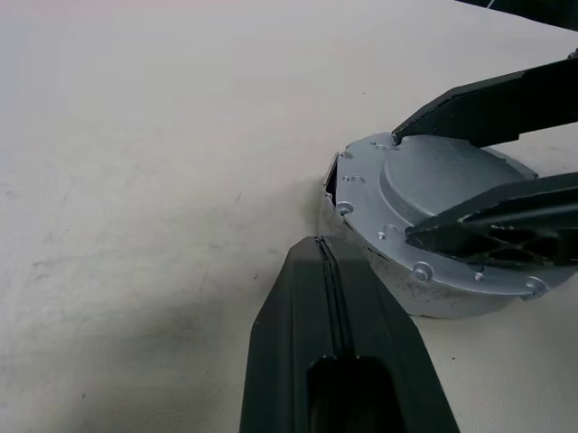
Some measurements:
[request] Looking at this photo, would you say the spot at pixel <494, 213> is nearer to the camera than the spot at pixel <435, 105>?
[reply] yes
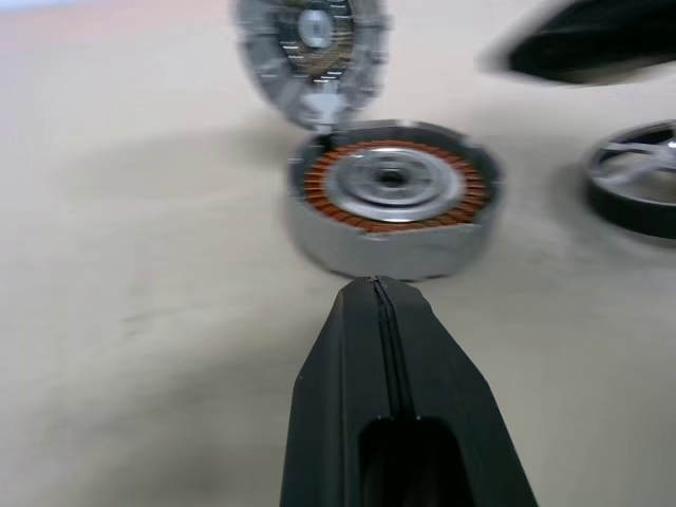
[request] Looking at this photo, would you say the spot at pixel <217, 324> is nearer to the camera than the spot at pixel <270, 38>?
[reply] yes
